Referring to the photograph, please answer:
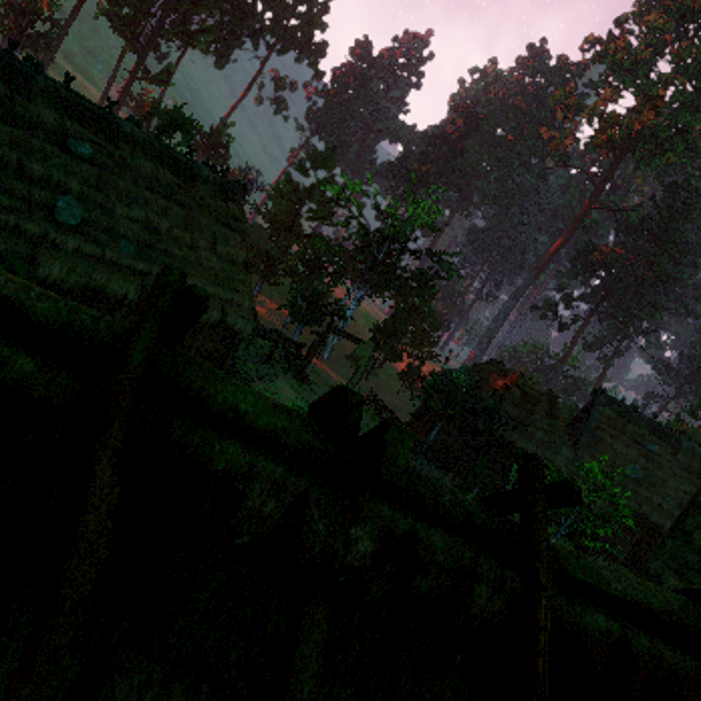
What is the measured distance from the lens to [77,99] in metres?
19.0

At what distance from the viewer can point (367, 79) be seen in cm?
7204

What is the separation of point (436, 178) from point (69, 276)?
59766mm

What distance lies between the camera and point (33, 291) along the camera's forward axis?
2818mm

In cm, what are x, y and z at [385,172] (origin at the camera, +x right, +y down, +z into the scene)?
(366, -1989, 7128)

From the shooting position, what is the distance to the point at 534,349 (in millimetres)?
77607

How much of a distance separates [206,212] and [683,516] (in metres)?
19.1

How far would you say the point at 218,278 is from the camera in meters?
23.7

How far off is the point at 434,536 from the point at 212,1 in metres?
62.0

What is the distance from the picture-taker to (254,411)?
308 centimetres

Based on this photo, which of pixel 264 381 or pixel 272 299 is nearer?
pixel 264 381

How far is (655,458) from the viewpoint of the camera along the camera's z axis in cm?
4008

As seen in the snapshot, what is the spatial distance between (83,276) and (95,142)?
4707mm

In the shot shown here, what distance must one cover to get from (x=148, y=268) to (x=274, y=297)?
37.4 meters

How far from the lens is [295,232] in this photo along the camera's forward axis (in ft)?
183

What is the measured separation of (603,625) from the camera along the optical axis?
3.69 m

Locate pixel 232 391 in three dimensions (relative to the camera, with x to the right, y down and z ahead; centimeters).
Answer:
(-58, 20, 311)

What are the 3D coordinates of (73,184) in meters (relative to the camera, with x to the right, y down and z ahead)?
(-8.22, -4.94, 18.07)

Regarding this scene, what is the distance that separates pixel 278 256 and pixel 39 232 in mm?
30977
